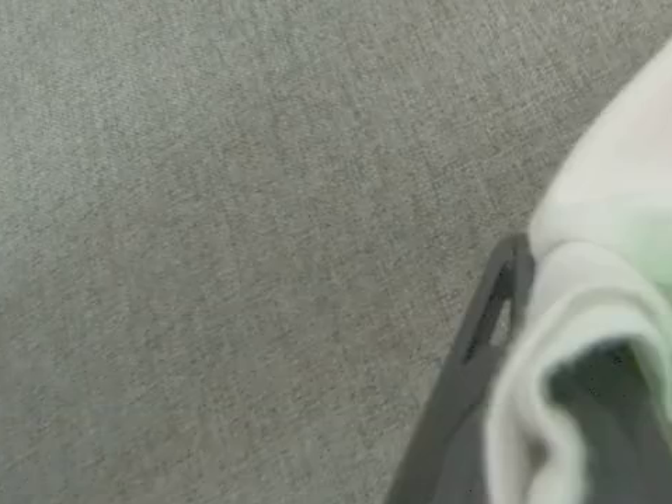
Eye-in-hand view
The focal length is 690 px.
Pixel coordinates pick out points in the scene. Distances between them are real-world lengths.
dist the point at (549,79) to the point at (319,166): 0.052 m
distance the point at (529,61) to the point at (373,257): 0.053 m
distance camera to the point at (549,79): 0.140 m
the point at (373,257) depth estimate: 0.142 m
